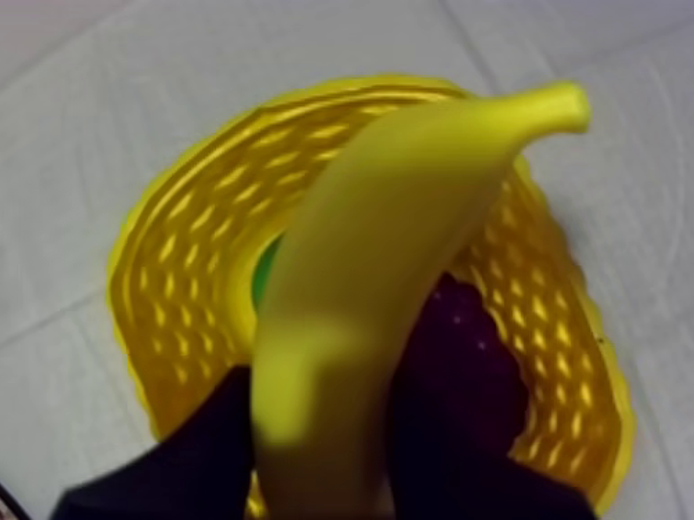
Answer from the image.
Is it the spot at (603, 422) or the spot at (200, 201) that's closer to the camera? spot at (603, 422)
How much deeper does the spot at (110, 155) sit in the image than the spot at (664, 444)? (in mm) 68
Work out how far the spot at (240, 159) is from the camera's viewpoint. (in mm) 239
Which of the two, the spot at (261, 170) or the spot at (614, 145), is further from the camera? spot at (614, 145)
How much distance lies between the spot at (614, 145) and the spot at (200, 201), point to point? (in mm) 248
